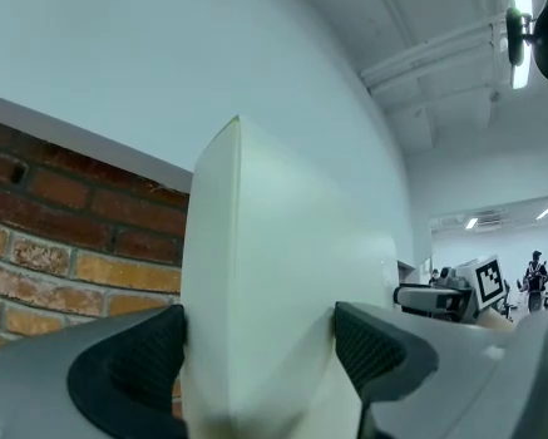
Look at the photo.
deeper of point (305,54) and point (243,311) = point (305,54)
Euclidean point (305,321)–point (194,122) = 29.0 centimeters
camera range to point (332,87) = 70.7 centimeters
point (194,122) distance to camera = 25.1 centimeters
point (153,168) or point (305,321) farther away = point (153,168)
